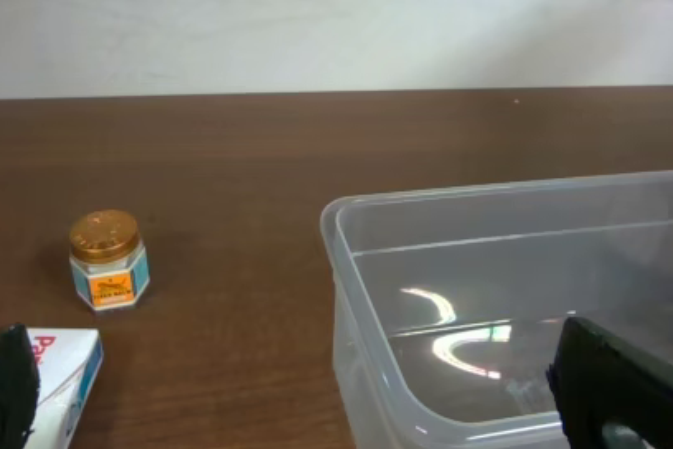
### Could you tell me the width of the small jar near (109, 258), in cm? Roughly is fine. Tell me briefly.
The span of the small jar near (109, 258) from edge to edge is 4 cm.

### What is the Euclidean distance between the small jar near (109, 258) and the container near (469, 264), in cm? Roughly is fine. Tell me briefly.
distance from the small jar near (109, 258) to the container near (469, 264) is roughly 20 cm

